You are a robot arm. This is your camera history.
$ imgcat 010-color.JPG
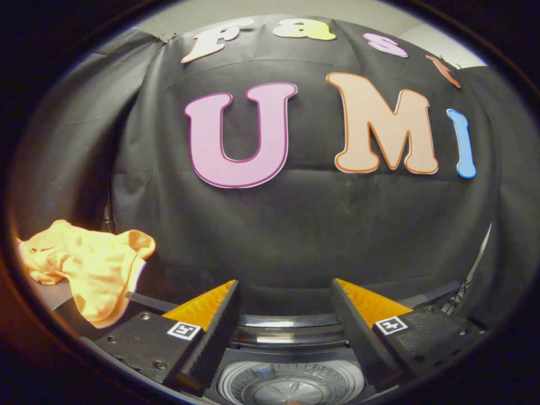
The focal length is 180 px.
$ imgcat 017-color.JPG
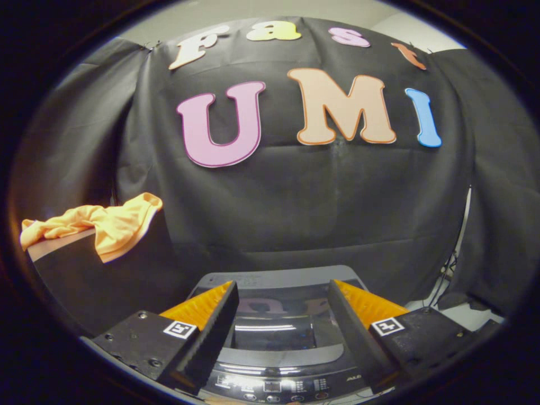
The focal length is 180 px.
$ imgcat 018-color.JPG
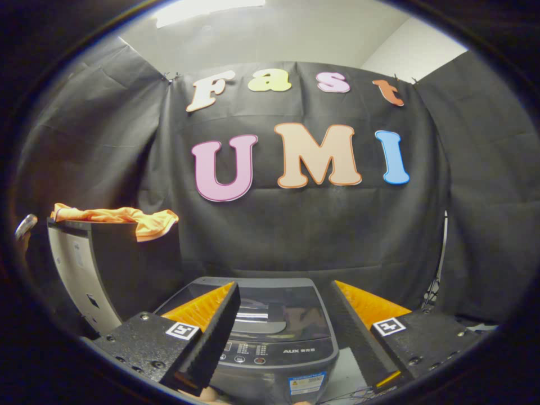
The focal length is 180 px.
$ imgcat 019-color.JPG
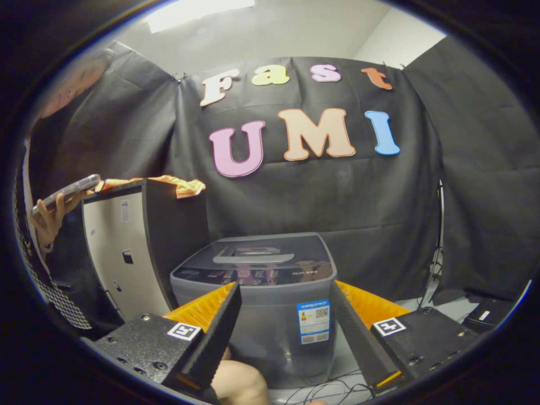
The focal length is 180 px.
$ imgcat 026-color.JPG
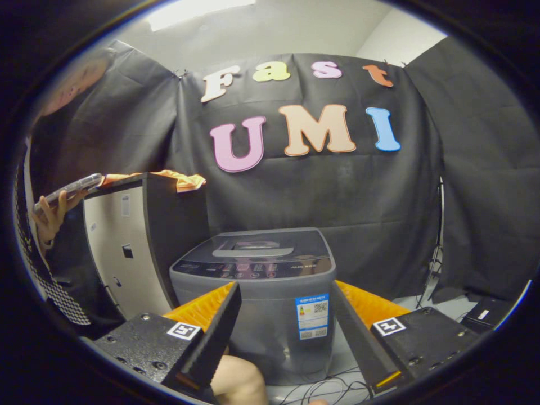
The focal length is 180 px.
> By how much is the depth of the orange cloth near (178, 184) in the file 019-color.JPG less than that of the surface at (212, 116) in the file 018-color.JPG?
25.5 cm
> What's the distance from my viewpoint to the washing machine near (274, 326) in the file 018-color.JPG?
roughly 32.1 cm
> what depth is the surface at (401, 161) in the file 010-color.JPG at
roughly 36.9 cm
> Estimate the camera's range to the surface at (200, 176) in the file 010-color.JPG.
roughly 43.0 cm
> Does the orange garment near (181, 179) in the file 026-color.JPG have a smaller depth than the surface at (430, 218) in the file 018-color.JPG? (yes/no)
yes
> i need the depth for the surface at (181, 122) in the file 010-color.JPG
roughly 42.5 cm
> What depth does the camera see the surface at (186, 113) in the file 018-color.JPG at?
roughly 79.6 cm
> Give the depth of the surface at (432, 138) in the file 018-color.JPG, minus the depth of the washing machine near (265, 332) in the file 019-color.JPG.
35.7 cm
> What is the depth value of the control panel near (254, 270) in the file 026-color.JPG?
roughly 41.9 cm
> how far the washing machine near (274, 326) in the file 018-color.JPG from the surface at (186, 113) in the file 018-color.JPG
roughly 108.1 cm
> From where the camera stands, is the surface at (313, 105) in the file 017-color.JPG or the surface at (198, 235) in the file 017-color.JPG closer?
the surface at (313, 105) in the file 017-color.JPG
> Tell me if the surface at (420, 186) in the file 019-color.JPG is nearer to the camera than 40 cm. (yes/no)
no
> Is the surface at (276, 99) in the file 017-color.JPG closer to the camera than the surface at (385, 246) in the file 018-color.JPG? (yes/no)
yes
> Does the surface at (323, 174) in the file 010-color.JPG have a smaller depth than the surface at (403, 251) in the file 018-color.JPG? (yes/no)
yes
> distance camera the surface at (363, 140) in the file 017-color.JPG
roughly 54.5 cm
